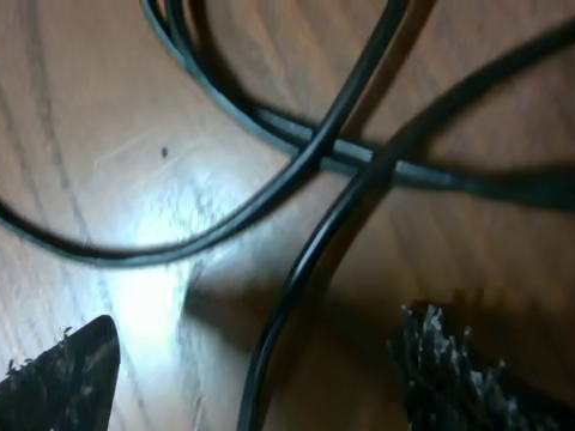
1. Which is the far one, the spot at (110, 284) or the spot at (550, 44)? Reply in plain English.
Of the spot at (110, 284) and the spot at (550, 44), the one sitting further away is the spot at (110, 284).
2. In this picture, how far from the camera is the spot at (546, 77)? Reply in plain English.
Seen from the camera, the spot at (546, 77) lies at a depth of 9 centimeters.
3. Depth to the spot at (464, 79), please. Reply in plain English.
Relative to the camera, the spot at (464, 79) sits at a depth of 9 centimeters.
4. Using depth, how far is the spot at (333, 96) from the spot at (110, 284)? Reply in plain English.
The straight-line distance between the spot at (333, 96) and the spot at (110, 284) is 9 centimeters.
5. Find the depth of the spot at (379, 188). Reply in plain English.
The range from the camera to the spot at (379, 188) is 10 centimeters.
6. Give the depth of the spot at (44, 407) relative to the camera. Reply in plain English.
Looking through the camera, the spot at (44, 407) is about 6 centimeters away.
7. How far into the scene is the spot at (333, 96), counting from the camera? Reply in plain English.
The z-distance from the camera to the spot at (333, 96) is 10 centimeters.
